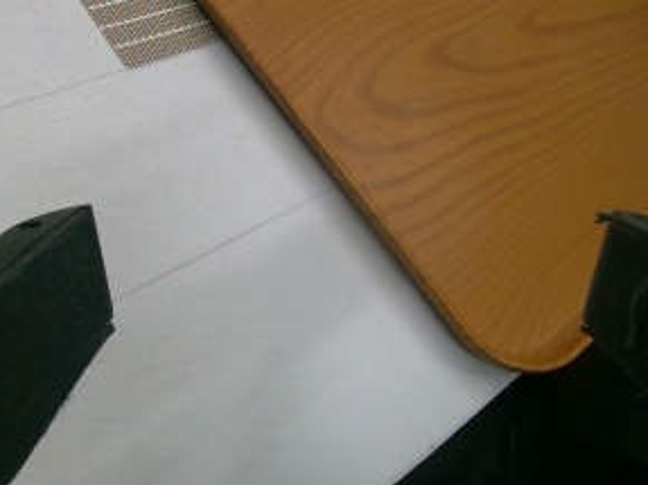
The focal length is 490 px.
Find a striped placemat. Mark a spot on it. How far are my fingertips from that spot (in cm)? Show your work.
Where the fingertips would meet: pixel (335, 249), depth: about 10.8 cm
Striped placemat: pixel (152, 28), depth: about 22.3 cm
Ahead = object depth - fingertip depth = 22.3 - 10.8 = 11.5 cm
Right of the fingertips: about -7.9 cm
Down from the fingertips: about -10.6 cm
Total distance = sqrt(ahead^2 + right^2 + down^2) = sqrt(11.5^2 + (-7.9)^2 + (-10.6)^2) = 17.5 cm
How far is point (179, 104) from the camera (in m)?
0.21
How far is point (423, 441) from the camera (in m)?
0.18
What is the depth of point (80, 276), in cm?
8.0
